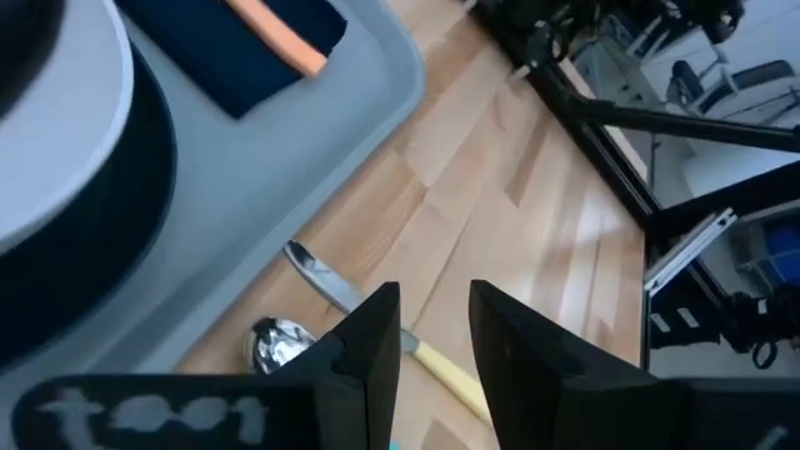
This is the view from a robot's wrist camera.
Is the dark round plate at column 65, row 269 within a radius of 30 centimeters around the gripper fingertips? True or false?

True.

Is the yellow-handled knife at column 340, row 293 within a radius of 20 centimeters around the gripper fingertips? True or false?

True.

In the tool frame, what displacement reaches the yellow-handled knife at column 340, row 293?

4.8 centimeters left, 6.5 centimeters down, 12.1 centimeters forward.

